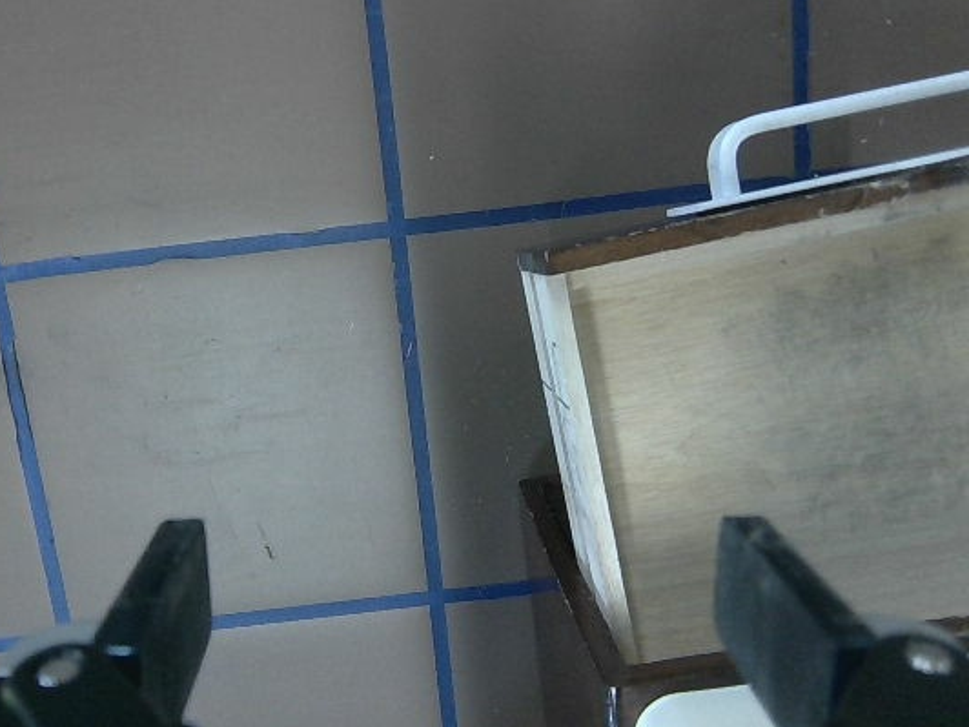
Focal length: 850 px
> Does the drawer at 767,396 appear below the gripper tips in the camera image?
nope
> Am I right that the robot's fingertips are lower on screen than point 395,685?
nope
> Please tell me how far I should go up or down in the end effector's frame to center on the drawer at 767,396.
46 mm down
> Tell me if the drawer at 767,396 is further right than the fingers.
yep
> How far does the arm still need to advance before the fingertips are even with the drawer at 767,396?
235 mm
